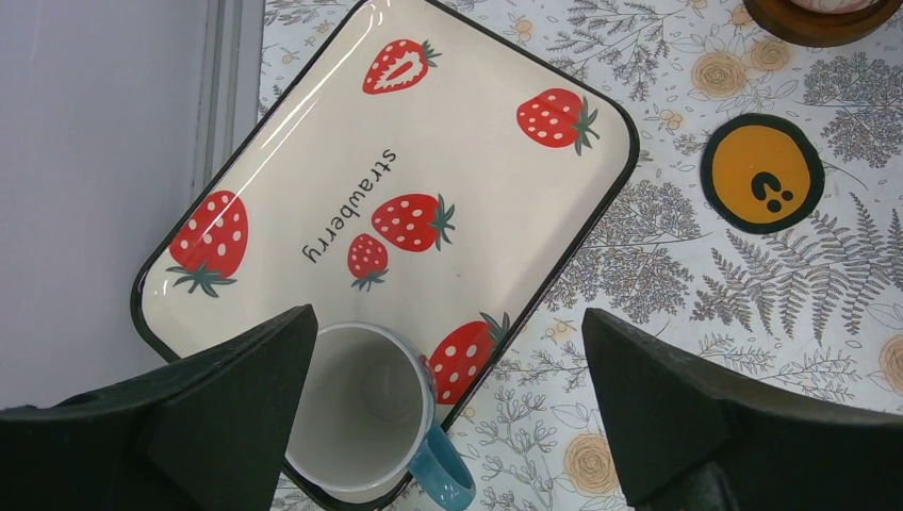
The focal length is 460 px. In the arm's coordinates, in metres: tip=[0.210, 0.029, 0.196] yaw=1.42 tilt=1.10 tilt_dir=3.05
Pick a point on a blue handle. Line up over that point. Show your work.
Blue handle: at (437, 467)
Where the gripper would land: (483, 343)
Gap right in the picture: about -0.019 m
Gap up in the picture: about -0.067 m
Picture right, in the arm's axes = (cos(yaw), sin(yaw)) = (cos(1.42), sin(1.42)) = (0.150, 0.989)
Picture up, in the arm's axes = (-sin(yaw), cos(yaw)) = (-0.989, 0.150)
Move = gap right * picture right + gap up * picture up = -0.019 * (0.150, 0.989) + (-0.067) * (-0.989, 0.150) = (0.063, -0.029) m
New position = tip + move = (0.210, 0.029) + (0.063, -0.029) = (0.273, 0.000) m
Distance to move = sqrt(0.063^2 + (-0.029)^2) = 0.069 m
Lined up before the move (within 0.02 m)? 0.069 >= 0.02, so no
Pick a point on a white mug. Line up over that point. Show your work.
White mug: at (367, 435)
Where the gripper would land: (483, 343)
Gap right in the picture: about -0.067 m
Gap up in the picture: about -0.057 m
Picture right, in the arm's axes = (cos(yaw), sin(yaw)) = (cos(1.42), sin(1.42)) = (0.150, 0.989)
Picture up, in the arm's axes = (-sin(yaw), cos(yaw)) = (-0.989, 0.150)
Move = gap right * picture right + gap up * picture up = -0.067 * (0.150, 0.989) + (-0.057) * (-0.989, 0.150) = (0.046, -0.075) m
New position = tip + move = (0.210, 0.029) + (0.046, -0.075) = (0.256, -0.046) m
Distance to move = sqrt(0.046^2 + (-0.075)^2) = 0.088 m
Lined up before the move (within 0.02 m)? 0.088 >= 0.02, so no
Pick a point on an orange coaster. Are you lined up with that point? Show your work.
Orange coaster: at (762, 169)
Where the gripper would land: (483, 343)
Gap right in the picture: about 0.206 m
Gap up in the picture: about 0.123 m
Picture right, in the arm's axes = (cos(yaw), sin(yaw)) = (cos(1.42), sin(1.42)) = (0.150, 0.989)
Picture up, in the arm's axes = (-sin(yaw), cos(yaw)) = (-0.989, 0.150)
Move = gap right * picture right + gap up * picture up = 0.206 * (0.150, 0.989) + 0.123 * (-0.989, 0.150) = (-0.091, 0.222) m
New position = tip + move = (0.210, 0.029) + (-0.091, 0.222) = (0.119, 0.251) m
Distance to move = sqrt((-0.091)^2 + 0.222^2) = 0.240 m
Lined up (within 0.02 m)? 0.240 >= 0.02, so no
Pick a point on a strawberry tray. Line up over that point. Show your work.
Strawberry tray: at (399, 208)
Where the gripper would land: (483, 343)
Gap right in the picture: about -0.063 m
Gap up in the picture: about 0.105 m
Picture right, in the arm's axes = (cos(yaw), sin(yaw)) = (cos(1.42), sin(1.42)) = (0.150, 0.989)
Picture up, in the arm's axes = (-sin(yaw), cos(yaw)) = (-0.989, 0.150)
Move = gap right * picture right + gap up * picture up = -0.063 * (0.150, 0.989) + 0.105 * (-0.989, 0.150) = (-0.113, -0.047) m
New position = tip + move = (0.210, 0.029) + (-0.113, -0.047) = (0.097, -0.018) m
Distance to move = sqrt((-0.113)^2 + (-0.047)^2) = 0.122 m
Lined up before the move (within 0.02 m)? 0.122 >= 0.02, so no
